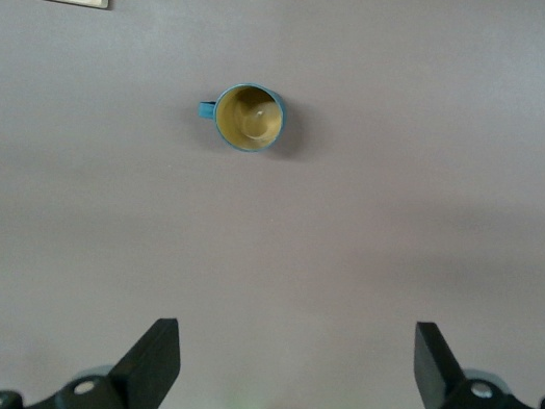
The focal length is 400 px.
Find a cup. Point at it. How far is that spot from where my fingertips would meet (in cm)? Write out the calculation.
Where the fingertips would meet: pixel (300, 330), depth ≈ 16.4 cm
Cup: pixel (249, 119), depth ≈ 57.3 cm
Forward = object depth - fingertip depth = 57.3 - 16.4 = 40.9 cm
Right of the fingertips ≈ -10.0 cm
Down from the fingertips ≈ -15.2 cm
Distance = √(forward² + right² + down²) = √(40.9² + (-10.0)² + (-15.2)²) = 44.8 cm
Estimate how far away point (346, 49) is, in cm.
55.7
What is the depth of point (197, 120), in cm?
57.5
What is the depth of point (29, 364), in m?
0.657
